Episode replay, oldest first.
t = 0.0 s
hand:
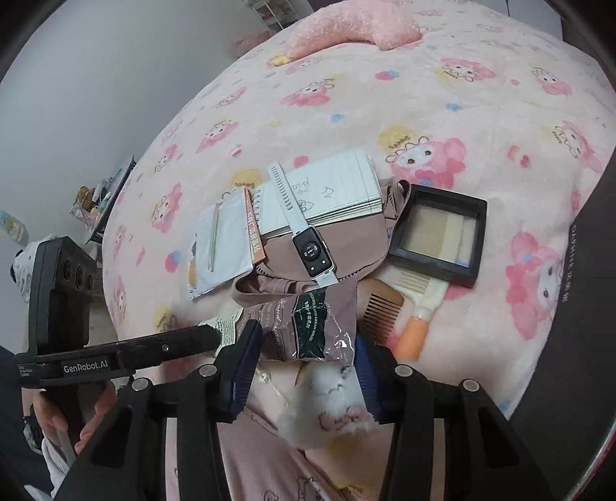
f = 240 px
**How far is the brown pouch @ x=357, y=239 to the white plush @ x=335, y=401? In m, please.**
0.127 m

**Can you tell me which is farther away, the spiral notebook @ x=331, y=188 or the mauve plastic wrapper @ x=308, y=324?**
The spiral notebook

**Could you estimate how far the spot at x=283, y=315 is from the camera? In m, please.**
0.115 m

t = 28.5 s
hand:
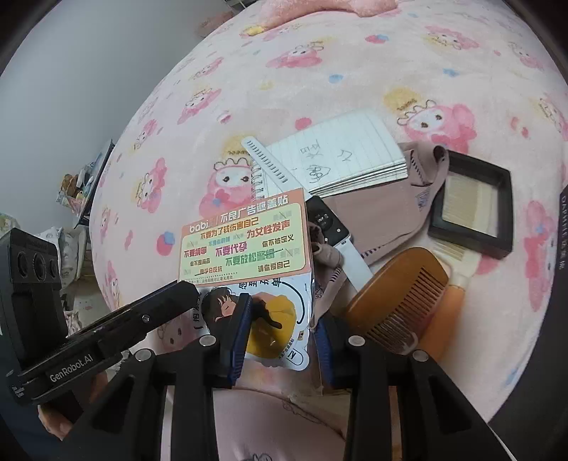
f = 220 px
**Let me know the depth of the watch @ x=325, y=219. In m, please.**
0.160 m

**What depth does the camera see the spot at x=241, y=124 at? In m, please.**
0.225 m

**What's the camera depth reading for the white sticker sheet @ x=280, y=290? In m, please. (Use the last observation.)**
0.111 m

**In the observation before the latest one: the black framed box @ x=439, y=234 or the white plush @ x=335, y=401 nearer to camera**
The white plush

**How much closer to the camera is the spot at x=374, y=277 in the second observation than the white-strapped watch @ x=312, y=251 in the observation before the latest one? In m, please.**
0.061 m

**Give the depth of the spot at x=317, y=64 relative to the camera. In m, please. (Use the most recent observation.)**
0.204 m

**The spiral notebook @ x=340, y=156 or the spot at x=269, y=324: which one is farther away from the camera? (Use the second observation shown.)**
The spiral notebook @ x=340, y=156

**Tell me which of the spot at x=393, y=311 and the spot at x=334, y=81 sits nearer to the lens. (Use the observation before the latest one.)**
The spot at x=393, y=311

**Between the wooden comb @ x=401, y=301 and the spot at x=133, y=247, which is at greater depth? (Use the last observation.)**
The spot at x=133, y=247

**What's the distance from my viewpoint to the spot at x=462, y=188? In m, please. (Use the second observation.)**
0.124 m

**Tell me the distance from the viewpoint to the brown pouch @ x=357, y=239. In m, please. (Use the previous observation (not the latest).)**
0.194 m

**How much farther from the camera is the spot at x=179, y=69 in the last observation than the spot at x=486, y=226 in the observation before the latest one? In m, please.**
0.300 m

